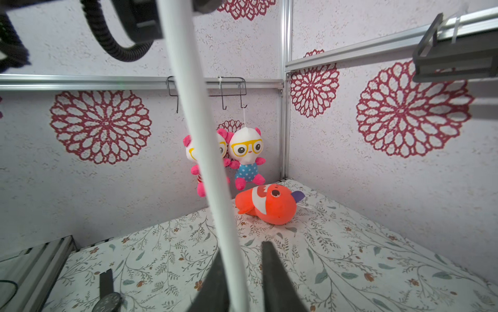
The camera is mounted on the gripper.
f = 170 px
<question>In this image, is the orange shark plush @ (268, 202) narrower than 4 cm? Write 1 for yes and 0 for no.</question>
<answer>0</answer>
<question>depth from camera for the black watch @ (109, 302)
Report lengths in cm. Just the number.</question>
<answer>30.1</answer>
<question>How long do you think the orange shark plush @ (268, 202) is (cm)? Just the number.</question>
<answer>16.5</answer>
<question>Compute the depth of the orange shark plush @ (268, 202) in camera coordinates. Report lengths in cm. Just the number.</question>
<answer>43.3</answer>
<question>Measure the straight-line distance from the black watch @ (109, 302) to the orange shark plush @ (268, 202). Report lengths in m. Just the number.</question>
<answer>0.345</answer>
